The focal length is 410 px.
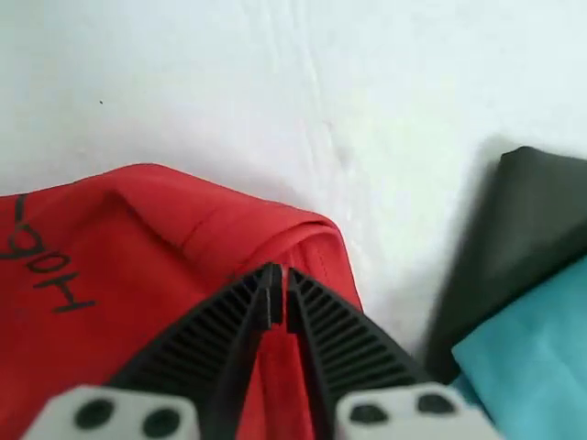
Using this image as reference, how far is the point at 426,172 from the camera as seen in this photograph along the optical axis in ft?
0.530

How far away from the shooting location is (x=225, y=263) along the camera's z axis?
0.142 m

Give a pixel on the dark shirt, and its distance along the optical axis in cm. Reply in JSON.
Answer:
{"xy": [514, 221], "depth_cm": 15.1}

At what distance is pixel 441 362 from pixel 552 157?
0.308 ft

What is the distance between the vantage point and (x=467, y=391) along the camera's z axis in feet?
0.467

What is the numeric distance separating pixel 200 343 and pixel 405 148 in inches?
4.18

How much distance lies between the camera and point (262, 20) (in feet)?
0.493

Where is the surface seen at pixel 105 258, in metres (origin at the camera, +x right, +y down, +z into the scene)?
(-0.077, 0.015, 0.162)

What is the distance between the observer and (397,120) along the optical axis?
0.157m

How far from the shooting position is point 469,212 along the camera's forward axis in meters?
0.164

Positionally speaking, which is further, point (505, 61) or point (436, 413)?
point (505, 61)

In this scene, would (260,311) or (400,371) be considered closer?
(400,371)

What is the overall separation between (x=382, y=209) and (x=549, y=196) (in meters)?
0.059

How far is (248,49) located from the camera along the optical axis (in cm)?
15.3

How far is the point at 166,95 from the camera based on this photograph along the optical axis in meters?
0.160

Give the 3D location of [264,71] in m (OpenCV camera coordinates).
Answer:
(-0.014, -0.056, 0.155)
